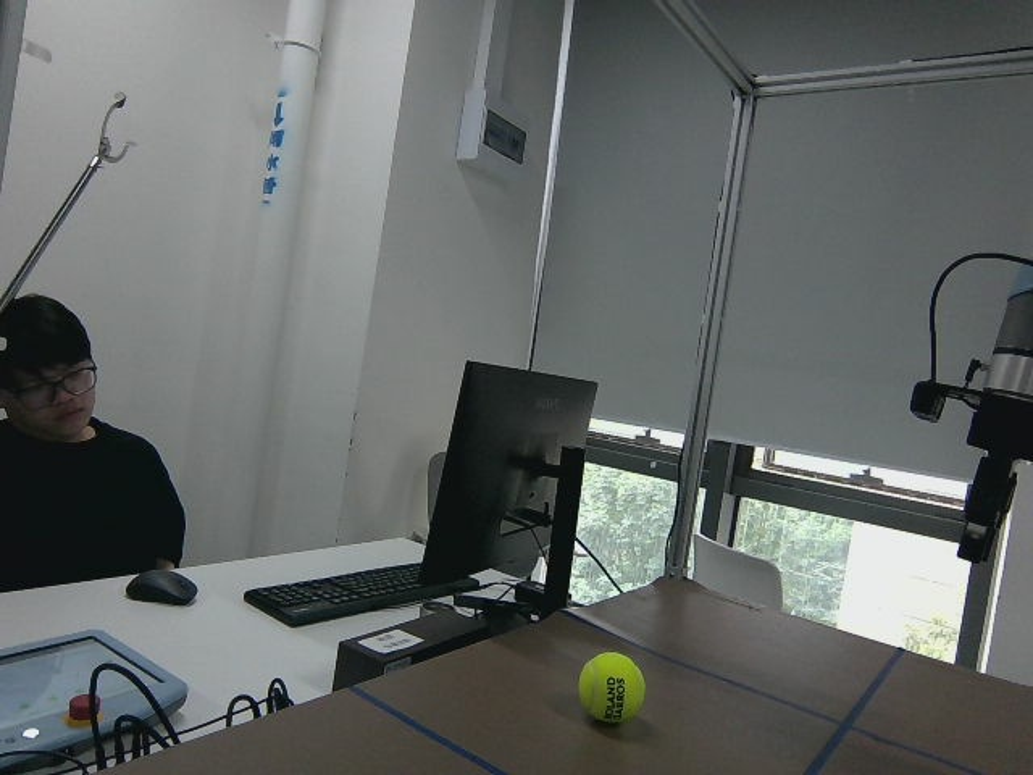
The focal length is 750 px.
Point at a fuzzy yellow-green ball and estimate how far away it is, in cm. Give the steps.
Pixel: (610, 685)
Edge pixels: (578, 687), (644, 687)
Span in the image = 644 - 578 = 66 px
Physical span ≈ 6.8 cm
Depth = focal length × physical span / span in the image = 750 × 6.8 / 66 = 77.3 cm
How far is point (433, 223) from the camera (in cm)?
261.9
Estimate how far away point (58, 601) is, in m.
1.119
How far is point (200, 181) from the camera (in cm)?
254.2
